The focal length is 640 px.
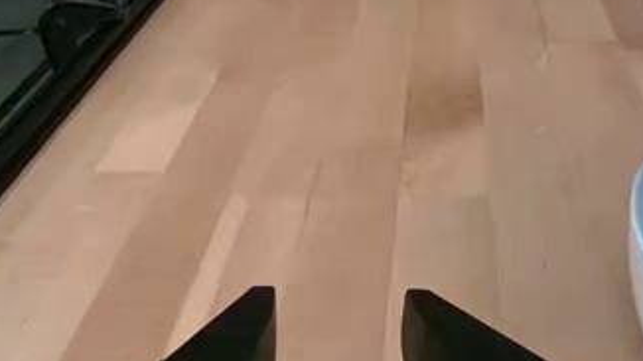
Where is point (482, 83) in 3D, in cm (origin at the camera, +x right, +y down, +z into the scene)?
(10.2, -6.2, 42.1)

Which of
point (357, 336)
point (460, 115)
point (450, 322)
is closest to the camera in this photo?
point (450, 322)

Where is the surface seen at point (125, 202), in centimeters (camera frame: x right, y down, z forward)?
(-11.1, 1.2, 35.4)

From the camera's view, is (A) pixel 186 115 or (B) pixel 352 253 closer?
(B) pixel 352 253

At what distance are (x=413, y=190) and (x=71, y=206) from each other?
19.2 cm

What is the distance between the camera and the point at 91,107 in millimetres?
449

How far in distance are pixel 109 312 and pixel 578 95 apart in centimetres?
29.8

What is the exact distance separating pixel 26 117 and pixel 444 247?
0.953ft

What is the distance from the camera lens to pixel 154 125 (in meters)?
0.42

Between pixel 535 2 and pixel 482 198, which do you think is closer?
pixel 482 198

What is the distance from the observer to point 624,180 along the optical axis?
0.33 m

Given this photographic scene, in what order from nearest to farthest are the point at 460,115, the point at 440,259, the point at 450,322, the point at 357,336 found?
the point at 450,322 < the point at 357,336 < the point at 440,259 < the point at 460,115

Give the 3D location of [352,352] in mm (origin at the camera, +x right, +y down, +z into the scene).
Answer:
(12, 70, 260)

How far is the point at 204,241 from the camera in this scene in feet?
1.06

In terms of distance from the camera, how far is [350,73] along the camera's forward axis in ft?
1.47

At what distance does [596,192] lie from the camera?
1.071ft

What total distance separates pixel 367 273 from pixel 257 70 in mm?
224

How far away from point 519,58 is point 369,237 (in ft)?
0.66

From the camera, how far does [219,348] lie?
0.257 ft

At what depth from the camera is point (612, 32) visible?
18.10 inches

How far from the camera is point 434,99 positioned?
0.41m

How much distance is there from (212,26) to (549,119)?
0.29 m

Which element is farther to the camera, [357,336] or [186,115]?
[186,115]
